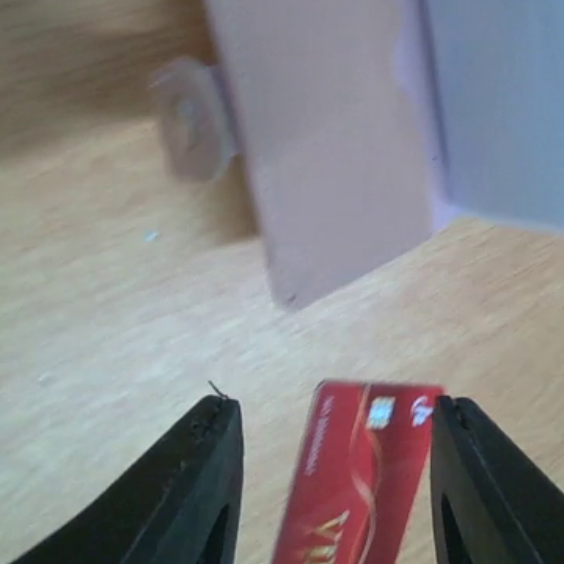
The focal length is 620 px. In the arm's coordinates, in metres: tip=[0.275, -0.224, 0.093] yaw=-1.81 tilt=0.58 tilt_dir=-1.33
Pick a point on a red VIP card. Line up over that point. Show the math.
Red VIP card: pixel (363, 453)
Spot straight below the gripper: (183, 282)
Offset right in the image ≈ 0.059 m
Offset up in the image ≈ -0.071 m
Image right, in the arm's axes = (cos(yaw), sin(yaw)) = (cos(-1.81), sin(-1.81)) = (-0.237, -0.972)
Image up, in the arm's axes = (-sin(yaw), cos(yaw)) = (0.972, -0.237)
Move = offset right × image right + offset up × image up = 0.059 × (-0.237, -0.972) + (-0.071) × (0.972, -0.237) = (-0.083, -0.041) m
Target = tip + move = (0.275, -0.224) + (-0.083, -0.041) = (0.192, -0.265) m
Distance to move = √((-0.083)² + (-0.041)²) = 0.093 m
Already lined up (within 0.02 m)? 0.093 ≥ 0.02, so no
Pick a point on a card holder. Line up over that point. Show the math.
Card holder: pixel (417, 27)
Spot straight below the gripper: (183, 282)
Offset right in the image ≈ 0.070 m
Offset up in the image ≈ 0.070 m
Image right, in the arm's axes = (cos(yaw), sin(yaw)) = (cos(-1.81), sin(-1.81)) = (-0.237, -0.972)
Image up, in the arm's axes = (-sin(yaw), cos(yaw)) = (0.972, -0.237)
Move = offset right × image right + offset up × image up = 0.070 × (-0.237, -0.972) + 0.070 × (0.972, -0.237) = (0.051, -0.085) m
Target = tip + move = (0.275, -0.224) + (0.051, -0.085) = (0.326, -0.309) m
Distance to move = √(0.051² + (-0.085)²) = 0.099 m
Already lined up (within 0.02 m)? 0.099 ≥ 0.02, so no
